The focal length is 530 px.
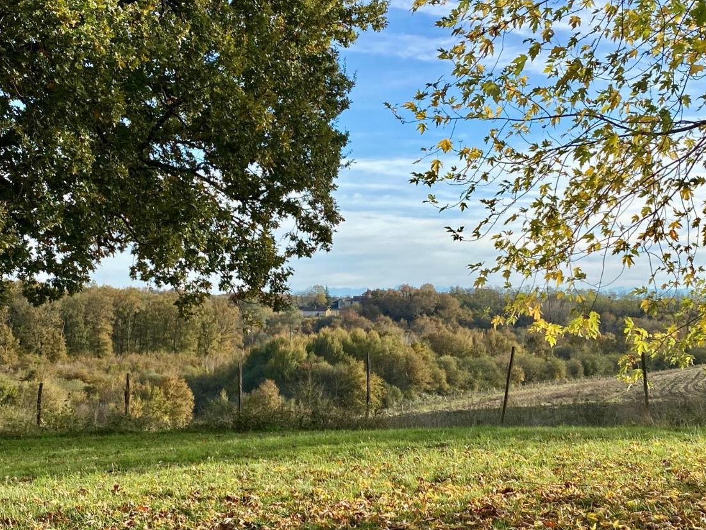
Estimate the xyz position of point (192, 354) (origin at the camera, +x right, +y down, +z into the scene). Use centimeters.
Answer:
(-1479, 824, 4869)

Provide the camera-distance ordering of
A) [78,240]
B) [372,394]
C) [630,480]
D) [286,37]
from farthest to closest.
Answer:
[372,394], [286,37], [78,240], [630,480]

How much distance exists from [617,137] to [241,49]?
6.27m

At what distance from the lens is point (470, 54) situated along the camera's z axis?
4.38 meters

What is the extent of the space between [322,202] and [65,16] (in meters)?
6.50

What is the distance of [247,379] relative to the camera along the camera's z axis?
131ft

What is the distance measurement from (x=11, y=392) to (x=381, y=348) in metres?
24.5

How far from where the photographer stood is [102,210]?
25.9ft

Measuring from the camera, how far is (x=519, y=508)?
4.74m

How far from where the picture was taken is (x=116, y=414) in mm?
17326

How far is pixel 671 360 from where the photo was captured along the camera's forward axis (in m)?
4.26

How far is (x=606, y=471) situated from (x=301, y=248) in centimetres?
699

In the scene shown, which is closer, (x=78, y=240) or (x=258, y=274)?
(x=78, y=240)

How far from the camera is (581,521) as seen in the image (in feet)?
14.2

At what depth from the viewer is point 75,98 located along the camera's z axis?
20.9 feet

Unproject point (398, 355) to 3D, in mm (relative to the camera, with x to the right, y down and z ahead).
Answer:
(3477, 6945, 40769)

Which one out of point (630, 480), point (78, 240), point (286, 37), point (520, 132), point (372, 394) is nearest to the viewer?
point (520, 132)

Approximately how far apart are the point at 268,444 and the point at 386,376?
30322 mm

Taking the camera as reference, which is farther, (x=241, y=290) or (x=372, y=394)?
(x=372, y=394)

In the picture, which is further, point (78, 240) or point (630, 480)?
point (78, 240)

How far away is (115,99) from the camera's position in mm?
6638

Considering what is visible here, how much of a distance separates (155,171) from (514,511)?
7234 mm

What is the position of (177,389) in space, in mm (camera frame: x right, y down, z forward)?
(-10844, 7646, 32564)
